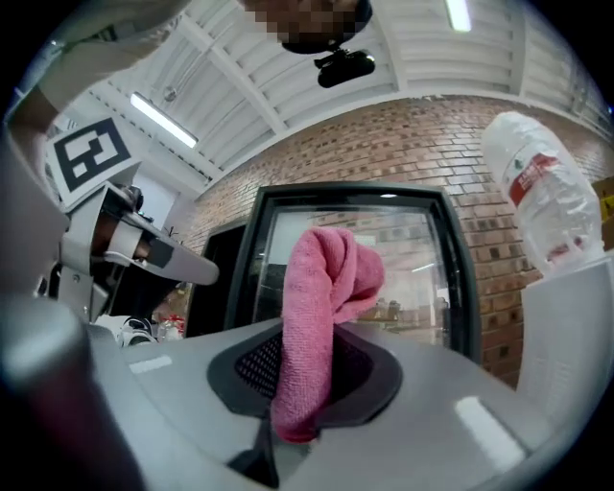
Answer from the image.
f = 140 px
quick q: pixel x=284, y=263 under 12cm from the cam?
no
